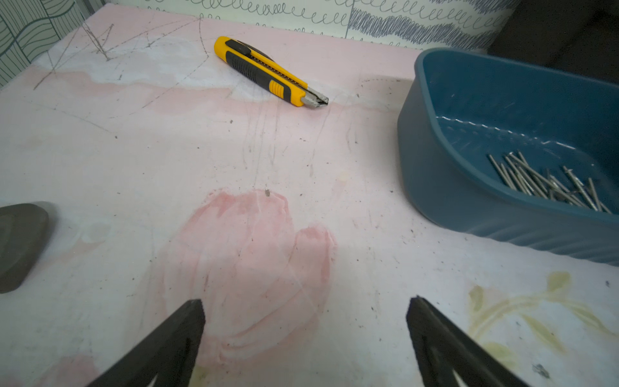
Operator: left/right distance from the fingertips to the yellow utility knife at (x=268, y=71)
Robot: 3.9 cm to the left.
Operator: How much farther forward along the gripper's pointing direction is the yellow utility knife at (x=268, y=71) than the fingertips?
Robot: Roughly 19.8 cm.
